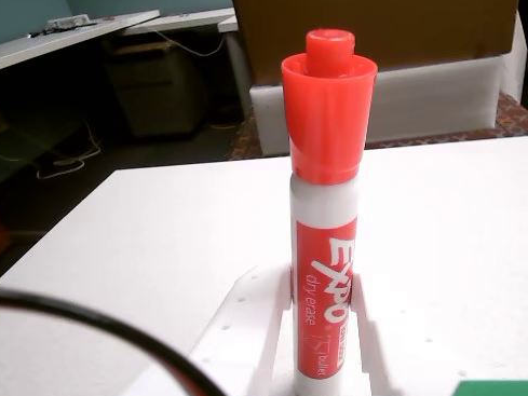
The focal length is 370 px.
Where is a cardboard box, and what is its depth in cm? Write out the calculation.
Position in the image: (420, 5)
Edge pixels: (238, 15), (514, 15)
Apparent size = 514 - 238 = 276 px
Physical size ≈ 39.1 cm
Distance = focal length · physical size / apparent size = 370 · 39.1 / 276 = 52.4 cm
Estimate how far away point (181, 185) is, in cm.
27.3
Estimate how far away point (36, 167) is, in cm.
208.8
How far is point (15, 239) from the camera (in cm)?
154.0
